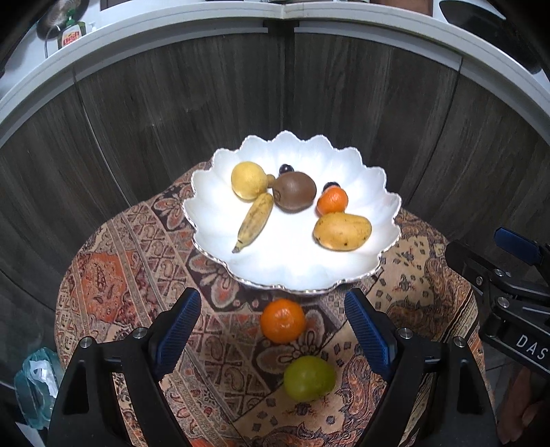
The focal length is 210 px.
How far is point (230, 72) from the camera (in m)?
0.341
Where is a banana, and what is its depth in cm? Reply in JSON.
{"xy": [258, 213], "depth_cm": 27.4}
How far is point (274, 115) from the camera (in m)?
0.501
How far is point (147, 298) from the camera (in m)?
0.232
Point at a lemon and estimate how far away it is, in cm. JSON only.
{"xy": [249, 179], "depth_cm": 29.5}
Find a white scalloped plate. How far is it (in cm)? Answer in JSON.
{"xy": [285, 260], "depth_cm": 26.6}
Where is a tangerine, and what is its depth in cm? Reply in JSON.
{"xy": [283, 317], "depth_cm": 19.4}
